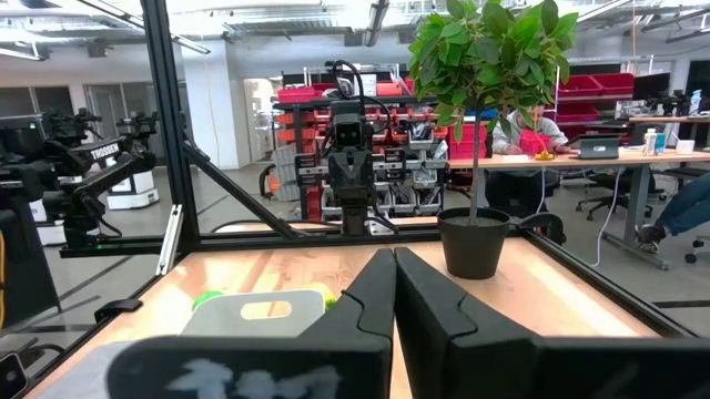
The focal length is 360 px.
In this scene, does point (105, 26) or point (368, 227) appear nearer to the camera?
point (368, 227)

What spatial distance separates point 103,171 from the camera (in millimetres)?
760

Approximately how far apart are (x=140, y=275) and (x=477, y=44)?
279.7 cm

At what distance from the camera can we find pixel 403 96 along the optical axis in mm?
2290

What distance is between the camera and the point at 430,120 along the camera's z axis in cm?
228.1

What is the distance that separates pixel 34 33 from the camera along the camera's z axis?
4.429 meters

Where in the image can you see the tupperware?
[261, 314]

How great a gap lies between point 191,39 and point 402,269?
5.715 m

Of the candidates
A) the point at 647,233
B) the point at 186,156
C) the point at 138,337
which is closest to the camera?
the point at 138,337

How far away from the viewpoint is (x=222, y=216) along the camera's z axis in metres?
3.515

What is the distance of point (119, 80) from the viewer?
185.26 inches

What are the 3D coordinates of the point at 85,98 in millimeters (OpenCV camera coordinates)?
(-3584, -1361, 4690)

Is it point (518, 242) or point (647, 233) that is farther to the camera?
point (647, 233)

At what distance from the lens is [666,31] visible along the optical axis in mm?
4610

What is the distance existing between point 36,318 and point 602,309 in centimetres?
267.6

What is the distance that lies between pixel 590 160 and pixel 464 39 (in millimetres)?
2312

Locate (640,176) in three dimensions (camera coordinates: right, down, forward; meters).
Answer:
(2.180, -0.184, 2.719)

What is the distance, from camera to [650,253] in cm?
276.4
